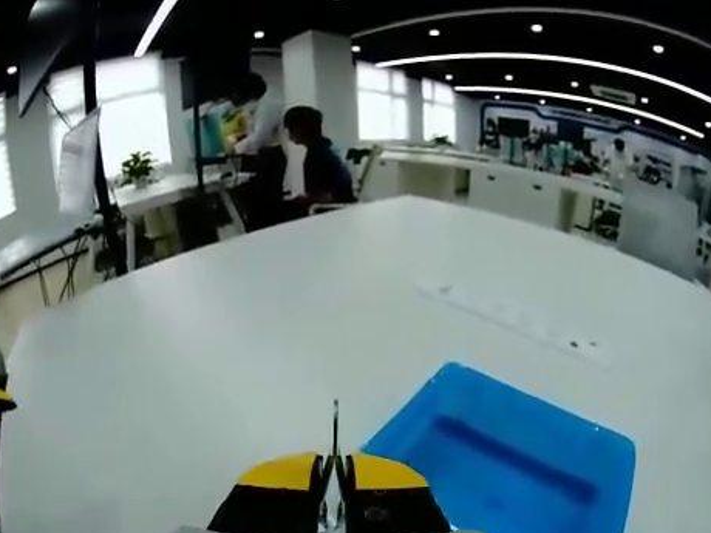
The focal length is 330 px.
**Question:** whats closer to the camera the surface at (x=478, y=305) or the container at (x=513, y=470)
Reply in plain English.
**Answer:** The nearer one is the container at (x=513, y=470).

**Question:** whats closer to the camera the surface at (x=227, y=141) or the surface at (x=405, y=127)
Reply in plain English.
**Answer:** The nearer one is the surface at (x=227, y=141).

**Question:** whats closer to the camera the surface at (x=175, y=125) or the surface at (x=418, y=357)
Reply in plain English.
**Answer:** The nearer one is the surface at (x=418, y=357).

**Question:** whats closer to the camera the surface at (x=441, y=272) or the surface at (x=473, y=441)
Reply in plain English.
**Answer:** The nearer one is the surface at (x=473, y=441).

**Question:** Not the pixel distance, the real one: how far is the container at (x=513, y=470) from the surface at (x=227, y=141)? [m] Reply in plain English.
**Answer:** They're about 1.755 m apart.

